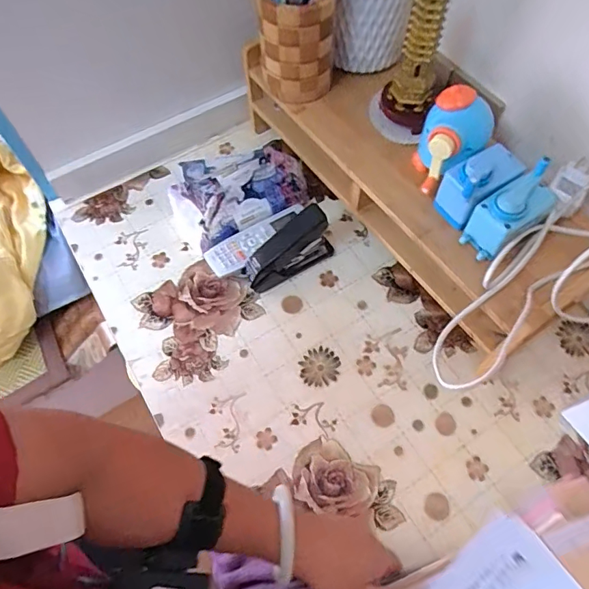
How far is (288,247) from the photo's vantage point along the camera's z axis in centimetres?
57.5

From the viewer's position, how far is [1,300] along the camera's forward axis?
2.444 ft

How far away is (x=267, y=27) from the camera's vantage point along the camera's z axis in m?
0.536

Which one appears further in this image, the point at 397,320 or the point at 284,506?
the point at 397,320

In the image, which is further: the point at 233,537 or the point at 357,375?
the point at 357,375

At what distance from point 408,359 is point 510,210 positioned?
0.215 meters

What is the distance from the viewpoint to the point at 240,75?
2.274ft

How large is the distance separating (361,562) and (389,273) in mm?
353

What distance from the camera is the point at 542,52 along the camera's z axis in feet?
1.753

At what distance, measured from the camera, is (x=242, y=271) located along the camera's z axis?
0.612 m

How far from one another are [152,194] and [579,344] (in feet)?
2.004

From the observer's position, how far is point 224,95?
0.702m

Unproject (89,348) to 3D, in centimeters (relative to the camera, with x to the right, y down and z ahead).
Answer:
(-37.1, 9.7, 84.7)

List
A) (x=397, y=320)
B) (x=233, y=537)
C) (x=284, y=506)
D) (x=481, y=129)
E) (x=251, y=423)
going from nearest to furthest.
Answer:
1. (x=233, y=537)
2. (x=284, y=506)
3. (x=481, y=129)
4. (x=251, y=423)
5. (x=397, y=320)

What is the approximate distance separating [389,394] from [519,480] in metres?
0.163

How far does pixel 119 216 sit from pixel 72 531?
48.2cm

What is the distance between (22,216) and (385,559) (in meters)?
0.831

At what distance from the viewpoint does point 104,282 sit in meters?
0.630

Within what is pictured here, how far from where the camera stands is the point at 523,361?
0.569m

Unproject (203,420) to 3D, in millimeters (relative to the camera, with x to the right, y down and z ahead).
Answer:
(-106, 146, 543)

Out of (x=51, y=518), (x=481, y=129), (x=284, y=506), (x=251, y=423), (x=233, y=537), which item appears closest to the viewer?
(x=51, y=518)

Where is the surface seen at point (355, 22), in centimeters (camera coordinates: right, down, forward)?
(7.5, -33.5, 57.4)

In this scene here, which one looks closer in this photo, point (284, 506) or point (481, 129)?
point (284, 506)
